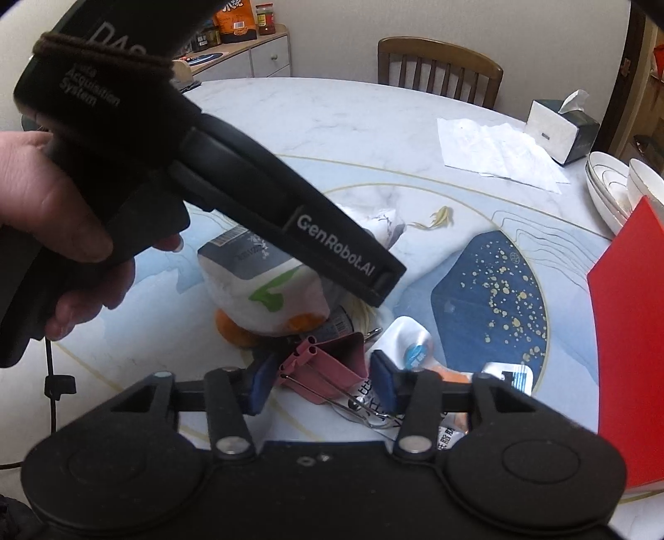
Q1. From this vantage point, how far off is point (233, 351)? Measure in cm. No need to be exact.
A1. 20

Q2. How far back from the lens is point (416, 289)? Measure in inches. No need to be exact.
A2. 9

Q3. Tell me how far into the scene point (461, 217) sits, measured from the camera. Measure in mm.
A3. 269

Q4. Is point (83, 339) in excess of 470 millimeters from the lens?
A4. nope

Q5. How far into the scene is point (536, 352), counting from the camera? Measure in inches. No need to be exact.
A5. 7

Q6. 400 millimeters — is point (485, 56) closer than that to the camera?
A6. nope

